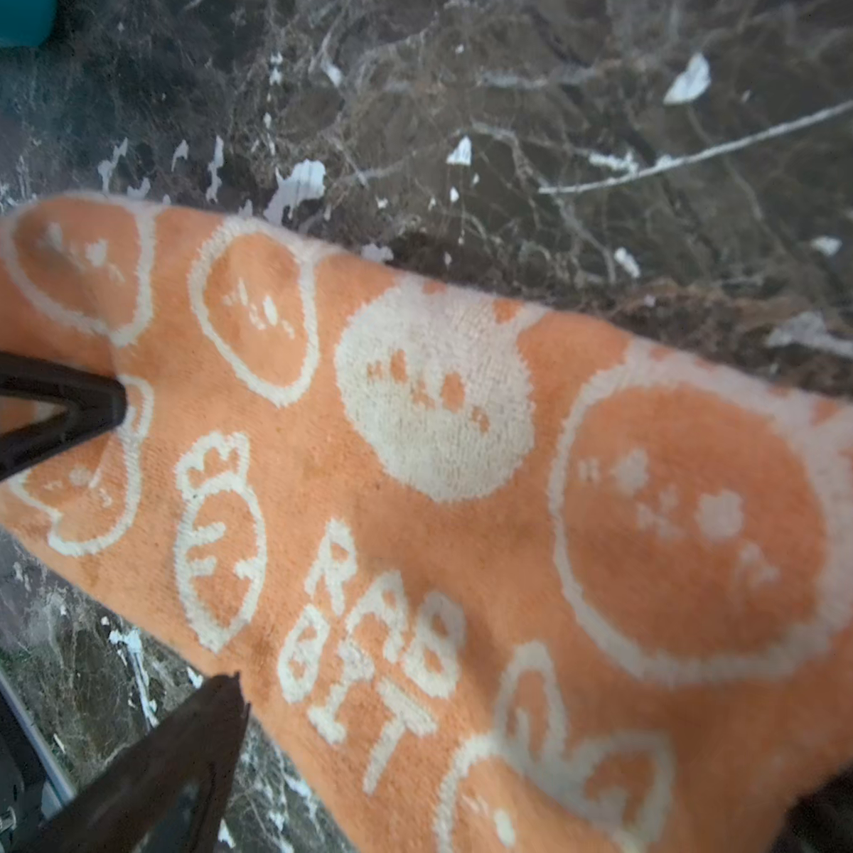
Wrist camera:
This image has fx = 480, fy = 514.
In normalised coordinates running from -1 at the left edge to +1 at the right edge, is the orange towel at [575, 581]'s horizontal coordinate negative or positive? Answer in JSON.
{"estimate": "positive"}
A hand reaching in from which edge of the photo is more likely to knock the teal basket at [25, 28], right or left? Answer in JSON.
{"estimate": "left"}
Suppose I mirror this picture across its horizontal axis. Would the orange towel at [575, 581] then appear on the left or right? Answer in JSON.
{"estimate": "right"}
